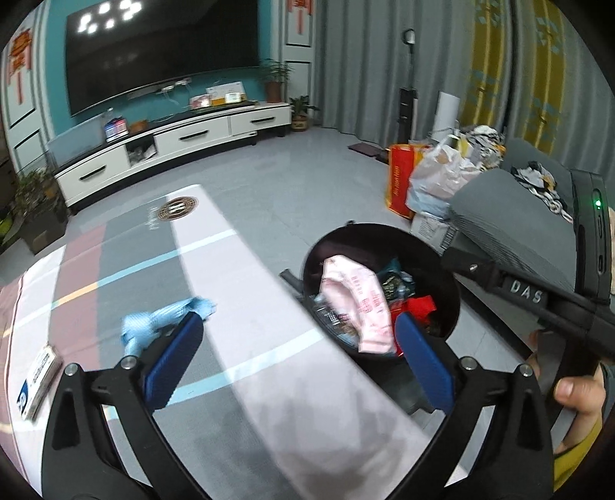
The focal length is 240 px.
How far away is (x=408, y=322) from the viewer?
0.096 meters

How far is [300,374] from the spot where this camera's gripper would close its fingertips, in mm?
116

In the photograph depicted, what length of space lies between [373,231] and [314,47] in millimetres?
2566

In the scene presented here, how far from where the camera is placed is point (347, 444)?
0.152 m

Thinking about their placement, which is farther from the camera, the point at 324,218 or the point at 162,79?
the point at 162,79

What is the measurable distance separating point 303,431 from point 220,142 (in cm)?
193.4

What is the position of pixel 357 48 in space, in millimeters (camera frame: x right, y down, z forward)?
(560, -1870, 1582)

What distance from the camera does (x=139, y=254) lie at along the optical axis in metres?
0.319

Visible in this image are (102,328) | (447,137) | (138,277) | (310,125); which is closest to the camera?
(102,328)

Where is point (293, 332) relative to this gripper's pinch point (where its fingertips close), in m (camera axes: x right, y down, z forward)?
(-0.004, 0.056, 0.109)

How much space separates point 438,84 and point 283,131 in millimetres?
1473

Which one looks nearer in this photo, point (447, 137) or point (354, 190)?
point (447, 137)

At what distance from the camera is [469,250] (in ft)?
1.959

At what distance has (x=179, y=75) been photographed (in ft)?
4.347

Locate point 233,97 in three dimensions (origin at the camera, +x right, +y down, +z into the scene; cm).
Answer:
(-55.4, -128.8, 167.7)

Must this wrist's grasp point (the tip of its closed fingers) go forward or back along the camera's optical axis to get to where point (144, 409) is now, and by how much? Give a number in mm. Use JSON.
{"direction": "back", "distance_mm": 86}

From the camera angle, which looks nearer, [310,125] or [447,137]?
[447,137]

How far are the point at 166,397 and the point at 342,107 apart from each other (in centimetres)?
261.6

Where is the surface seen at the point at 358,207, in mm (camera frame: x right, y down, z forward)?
(313, -205, 1190)

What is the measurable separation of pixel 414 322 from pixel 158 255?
13.78 inches

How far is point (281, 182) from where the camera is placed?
1385 mm

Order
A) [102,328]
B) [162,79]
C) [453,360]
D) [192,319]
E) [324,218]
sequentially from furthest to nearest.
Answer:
[162,79] > [324,218] > [102,328] > [192,319] > [453,360]

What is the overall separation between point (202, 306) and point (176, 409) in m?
0.123

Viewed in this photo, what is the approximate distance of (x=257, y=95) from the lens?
1882 millimetres

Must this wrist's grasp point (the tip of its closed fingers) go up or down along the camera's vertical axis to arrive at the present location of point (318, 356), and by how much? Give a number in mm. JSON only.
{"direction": "down", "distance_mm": 75}

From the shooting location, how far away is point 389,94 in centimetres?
162.7

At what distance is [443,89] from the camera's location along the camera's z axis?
3.978 feet
